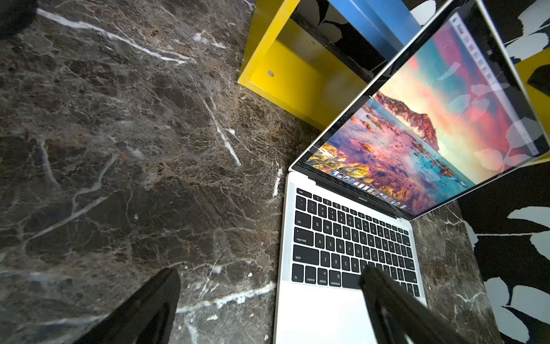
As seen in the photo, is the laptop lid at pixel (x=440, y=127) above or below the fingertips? above
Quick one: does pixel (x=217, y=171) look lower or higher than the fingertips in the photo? higher
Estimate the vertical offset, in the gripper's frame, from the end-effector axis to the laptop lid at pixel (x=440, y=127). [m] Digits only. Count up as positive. +0.028
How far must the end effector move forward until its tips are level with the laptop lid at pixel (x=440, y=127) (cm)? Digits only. 14.9
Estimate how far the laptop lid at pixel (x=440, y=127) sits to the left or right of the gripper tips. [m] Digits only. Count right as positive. +0.191
